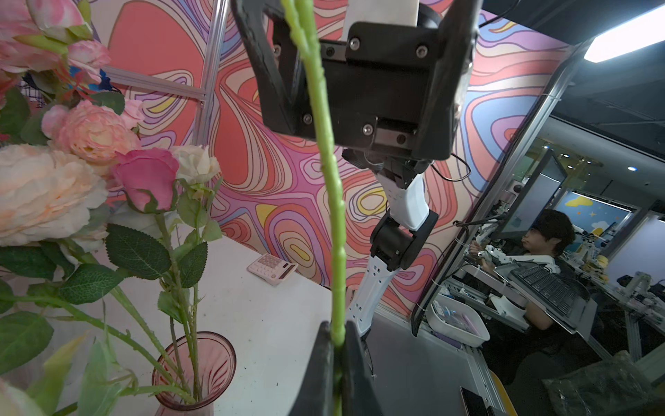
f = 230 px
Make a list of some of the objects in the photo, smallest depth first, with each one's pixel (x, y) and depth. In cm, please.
1. pink rose: [89, 56]; 19.5 cm
2. pink rose: [95, 134]; 21.3 cm
3. pink rose: [154, 170]; 21.7 cm
4. white flower: [124, 216]; 22.6 cm
5. white flower: [196, 166]; 32.4 cm
6. pink rose: [133, 114]; 33.5 cm
7. pink glass vase: [217, 359]; 35.0 cm
8. computer monitor: [549, 174]; 58.6 cm
9. black keyboard: [559, 296]; 59.6 cm
10. white plastic basket: [437, 325]; 88.7 cm

